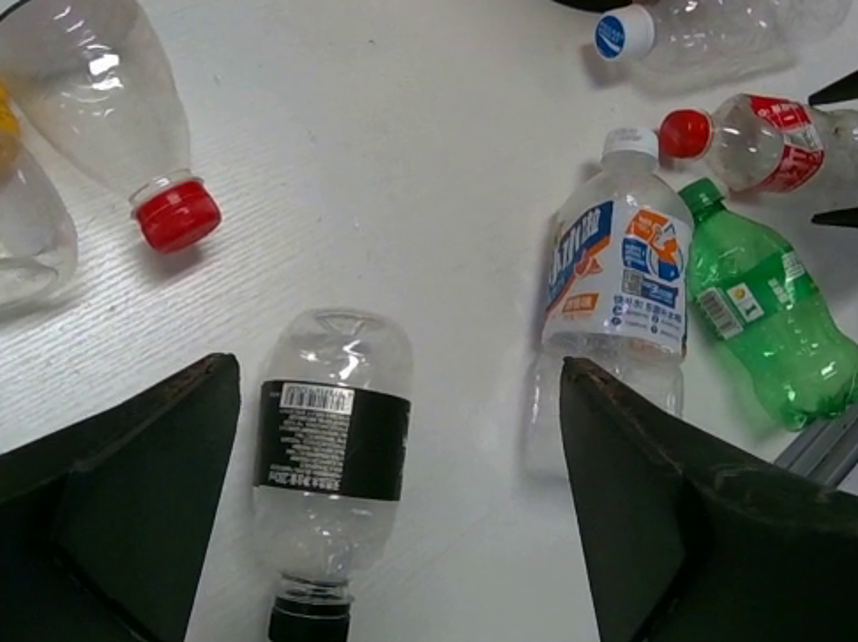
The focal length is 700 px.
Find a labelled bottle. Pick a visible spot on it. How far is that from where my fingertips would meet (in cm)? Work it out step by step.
Where the fingertips would meet: pixel (396, 372), depth ≈ 14.9 cm
Labelled bottle: pixel (334, 418), depth ≈ 27.2 cm
Forward = object depth − fingertip depth = 27.2 − 14.9 = 12.3 cm
Right of the fingertips ≈ -2.8 cm
Down from the fingertips ≈ 3.2 cm
Total distance = √(forward² + right² + down²) = √(12.3² + (-2.8)² + 3.2²) = 13.0 cm
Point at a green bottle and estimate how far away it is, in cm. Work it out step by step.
Pixel: (754, 291)
Edge pixels: (683, 188), (836, 415)
Size in pixels = √((836 − 683)² + (415 − 188)²) = 274 px
Real size ≈ 15.9 cm
Distance = focal length × real size ÷ size in pixels = 700 × 15.9 ÷ 274 = 40.6 cm
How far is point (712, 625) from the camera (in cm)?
7.0
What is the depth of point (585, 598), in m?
0.364
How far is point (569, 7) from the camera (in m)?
0.448
